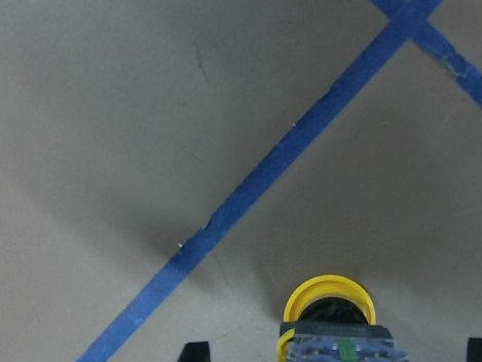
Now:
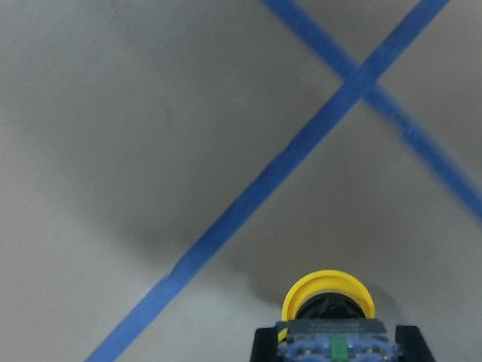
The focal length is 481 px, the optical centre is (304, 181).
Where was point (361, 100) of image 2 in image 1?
[409, 40]
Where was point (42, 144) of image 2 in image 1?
[64, 94]
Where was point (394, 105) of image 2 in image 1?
[446, 46]
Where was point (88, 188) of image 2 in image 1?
[113, 141]
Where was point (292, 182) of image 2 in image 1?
[332, 133]
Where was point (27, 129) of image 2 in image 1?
[47, 77]
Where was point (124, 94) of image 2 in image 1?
[150, 37]
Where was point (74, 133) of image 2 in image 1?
[97, 81]
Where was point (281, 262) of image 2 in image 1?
[320, 222]
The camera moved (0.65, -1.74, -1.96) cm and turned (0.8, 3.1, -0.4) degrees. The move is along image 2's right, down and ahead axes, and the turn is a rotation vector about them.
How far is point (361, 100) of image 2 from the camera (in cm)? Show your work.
Same point in image 1: (409, 40)
Lens distortion: small
Corrected for the turn = (409, 40) rotated by (-0.8, -3.1, 0.4) degrees = (383, 49)
Shift in y = 49 - 100 = -51 px
Pixels from centre = 49 - 181 = -132 px
Depth = (focal length · move down - pixels from centre · move ahead) / shift = (481 · (-1.74) - (-132) · (-1.96)) / (-51) = (-836.94 - 258.72) / (-51) = -1095.66 / (-51) = 21.5 cm
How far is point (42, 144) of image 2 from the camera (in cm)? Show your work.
Same point in image 1: (64, 94)
Lens distortion: small
Corrected for the turn = (64, 94) rotated by (-0.8, -3.1, 0.4) degrees = (32, 97)
Shift in y = 97 - 144 = -47 px
Pixels from centre = 97 - 181 = -84 px
Depth = (focal length · move down - pixels from centre · move ahead) / shift = (481 · (-1.74) - (-84) · (-1.96)) / (-47) = (-836.94 - 164.64) / (-47) = -1001.58 / (-47) = 21.3 cm
